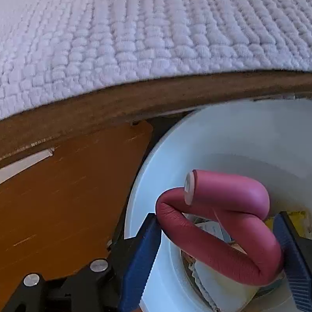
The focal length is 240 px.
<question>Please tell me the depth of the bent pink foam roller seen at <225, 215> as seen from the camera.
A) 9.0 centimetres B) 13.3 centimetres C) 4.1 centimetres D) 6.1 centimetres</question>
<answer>A) 9.0 centimetres</answer>
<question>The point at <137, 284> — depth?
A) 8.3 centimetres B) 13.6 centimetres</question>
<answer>A) 8.3 centimetres</answer>
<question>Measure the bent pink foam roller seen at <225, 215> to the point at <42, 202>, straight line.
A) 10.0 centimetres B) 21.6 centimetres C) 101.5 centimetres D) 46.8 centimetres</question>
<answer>C) 101.5 centimetres</answer>
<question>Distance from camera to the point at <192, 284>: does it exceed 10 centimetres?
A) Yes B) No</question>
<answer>A) Yes</answer>
